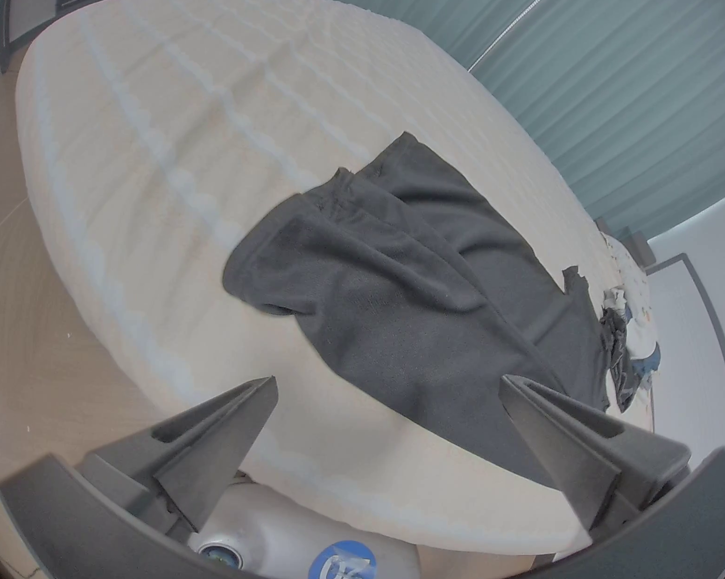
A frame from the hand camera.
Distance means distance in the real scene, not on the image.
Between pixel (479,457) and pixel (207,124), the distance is 353 mm.
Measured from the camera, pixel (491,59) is 908 mm away.
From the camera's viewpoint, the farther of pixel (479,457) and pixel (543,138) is pixel (543,138).
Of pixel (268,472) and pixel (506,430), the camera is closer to pixel (268,472).
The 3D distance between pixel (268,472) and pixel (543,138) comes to 1813 mm.
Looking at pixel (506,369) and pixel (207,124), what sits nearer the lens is pixel (207,124).
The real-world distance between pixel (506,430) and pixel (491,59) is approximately 1740 mm.
